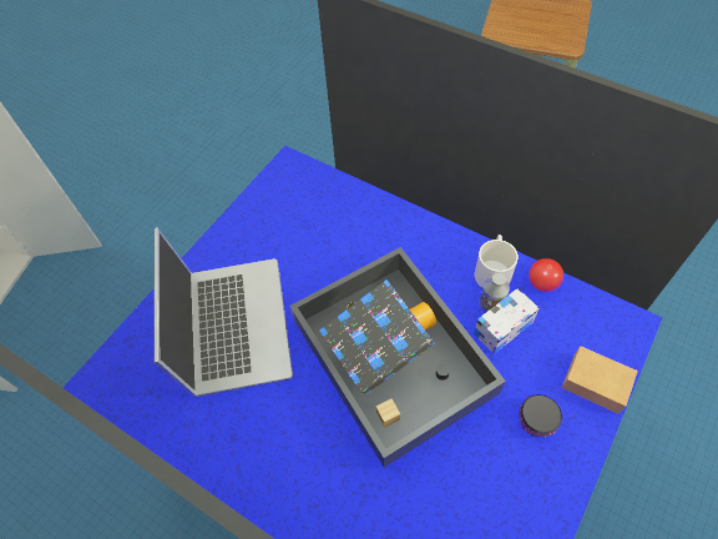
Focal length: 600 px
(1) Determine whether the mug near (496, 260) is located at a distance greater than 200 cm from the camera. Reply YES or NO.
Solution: NO
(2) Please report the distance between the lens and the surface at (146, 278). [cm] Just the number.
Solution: 254
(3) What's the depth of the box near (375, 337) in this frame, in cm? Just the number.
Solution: 125
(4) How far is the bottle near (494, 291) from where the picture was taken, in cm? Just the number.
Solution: 134
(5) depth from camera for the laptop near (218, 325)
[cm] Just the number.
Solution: 141
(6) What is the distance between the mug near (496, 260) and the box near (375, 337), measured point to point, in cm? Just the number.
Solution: 42
